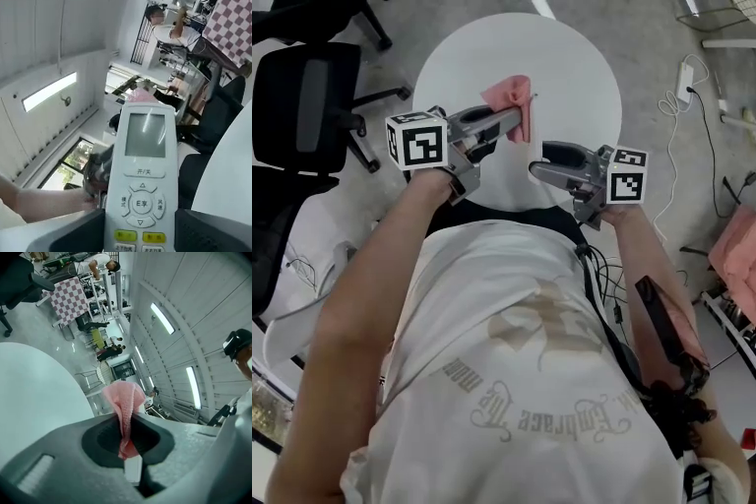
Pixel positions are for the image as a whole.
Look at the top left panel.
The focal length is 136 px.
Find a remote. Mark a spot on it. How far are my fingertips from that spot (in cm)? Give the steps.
Where the fingertips would meet: pixel (133, 207), depth: about 10.7 cm
Remote: pixel (143, 187), depth: about 9.8 cm
Ahead = object depth - fingertip depth = 9.8 - 10.7 = -0.9 cm
Right of the fingertips: about 0.8 cm
Down from the fingertips: about -2.0 cm
Distance = sqrt(ahead^2 + right^2 + down^2) = sqrt((-0.9)^2 + 0.8^2 + (-2.0)^2) = 2.3 cm
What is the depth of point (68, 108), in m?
3.159
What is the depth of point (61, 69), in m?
2.258
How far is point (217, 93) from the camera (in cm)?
69.3
